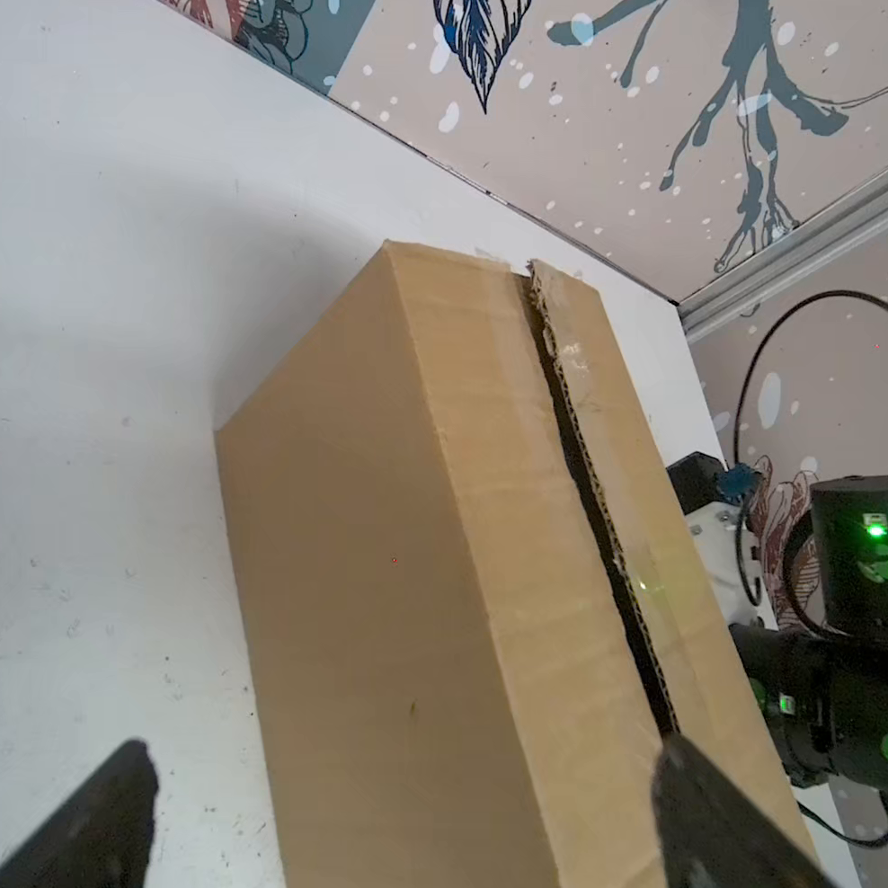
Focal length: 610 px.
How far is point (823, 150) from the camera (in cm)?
64.5
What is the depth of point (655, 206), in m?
0.698
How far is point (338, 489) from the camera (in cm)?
23.4
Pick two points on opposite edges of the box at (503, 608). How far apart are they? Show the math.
Physical size ≈ 20.0 cm
Edge pixels: (250, 650), (704, 576)
Size in pixels = √((704 − 250)² + (650 − 576)²) = 460 px
